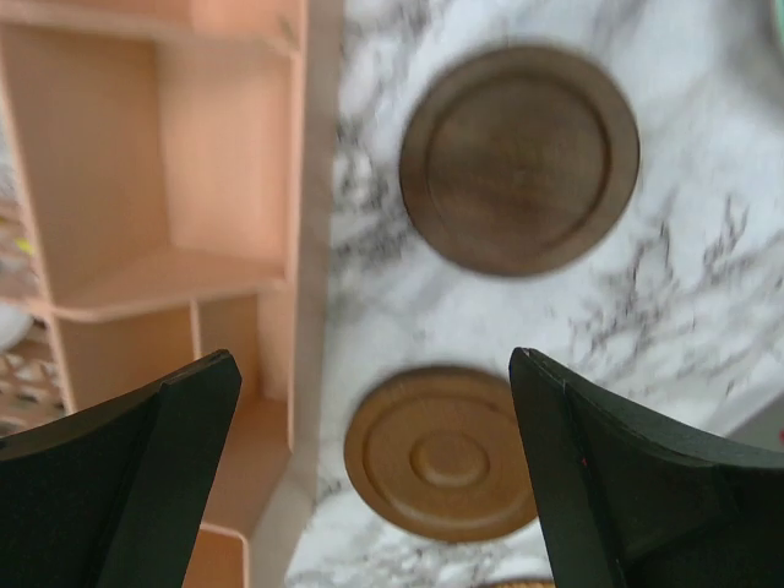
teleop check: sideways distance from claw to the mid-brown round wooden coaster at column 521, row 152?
About 5.6 centimetres to the right.
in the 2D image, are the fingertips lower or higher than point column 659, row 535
In the 2D image, the fingertips appear higher than point column 659, row 535.
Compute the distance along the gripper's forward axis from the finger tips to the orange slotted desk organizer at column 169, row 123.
Close to 8.4 centimetres.
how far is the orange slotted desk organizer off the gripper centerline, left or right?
7.7 centimetres to the left.
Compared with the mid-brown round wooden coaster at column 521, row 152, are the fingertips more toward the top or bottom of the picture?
The fingertips are closer to the bottom edge than the mid-brown round wooden coaster at column 521, row 152.
